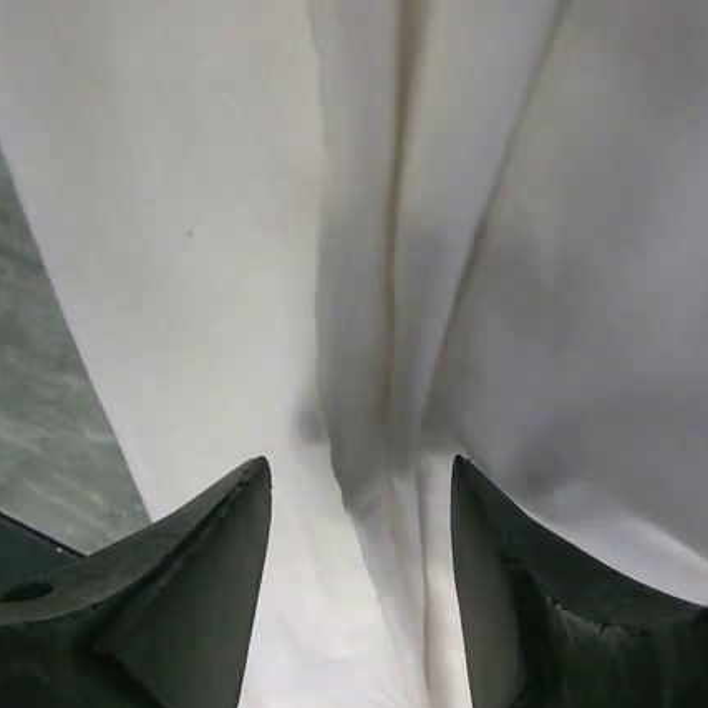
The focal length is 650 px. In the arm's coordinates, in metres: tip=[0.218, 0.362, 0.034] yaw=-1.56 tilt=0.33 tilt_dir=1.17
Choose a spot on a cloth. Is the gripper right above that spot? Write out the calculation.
Cloth: pixel (572, 244)
Where the gripper would land: (374, 439)
Gap right in the picture ~ 0.036 m
Gap up in the picture ~ 0.057 m
Picture right, in the arm's axes = (cos(yaw), sin(yaw)) = (cos(-1.56), sin(-1.56)) = (0.011, -1.000)
Picture up, in the arm's axes = (-sin(yaw), cos(yaw)) = (1.000, 0.011)
Move = gap right * picture right + gap up * picture up = 0.036 * (0.011, -1.000) + 0.057 * (1.000, 0.011) = (0.057, -0.035) m
Target = tip + move = (0.218, 0.362) + (0.057, -0.035) = (0.275, 0.327) m
Distance to move = sqrt(0.057**2 + (-0.035)**2) = 0.067 m
Lined up (within 0.02 m)? 0.067 >= 0.02, so no
